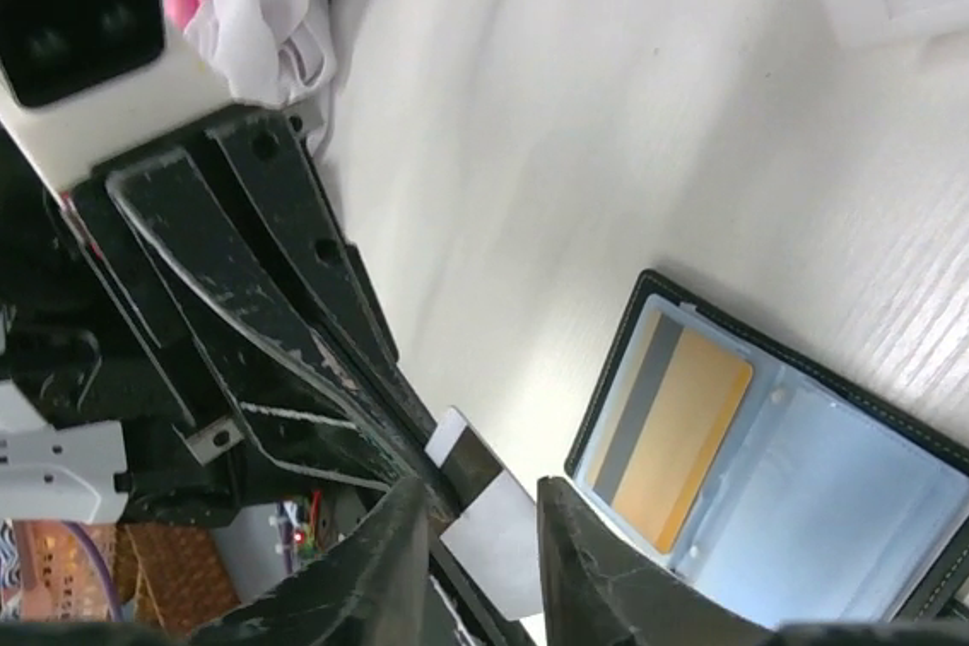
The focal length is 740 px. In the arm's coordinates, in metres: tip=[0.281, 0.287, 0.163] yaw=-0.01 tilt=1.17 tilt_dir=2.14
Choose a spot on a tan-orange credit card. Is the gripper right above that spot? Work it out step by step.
Tan-orange credit card: at (670, 411)
Where the gripper would land: (842, 454)
Offset right in the picture ≈ -0.069 m
Offset up in the picture ≈ 0.013 m
Picture right, in the arm's axes = (cos(yaw), sin(yaw)) = (cos(-0.01), sin(-0.01)) = (1.000, -0.010)
Picture up, in the arm's axes = (-sin(yaw), cos(yaw)) = (0.010, 1.000)
Move = offset right * picture right + offset up * picture up = -0.069 * (1.000, -0.010) + 0.013 * (0.010, 1.000) = (-0.069, 0.014) m
New position = tip + move = (0.281, 0.287) + (-0.069, 0.014) = (0.212, 0.301) m
Length of the move = sqrt((-0.069)^2 + 0.014^2) = 0.070 m
Lined up (within 0.02 m)? 0.070 >= 0.02, so no
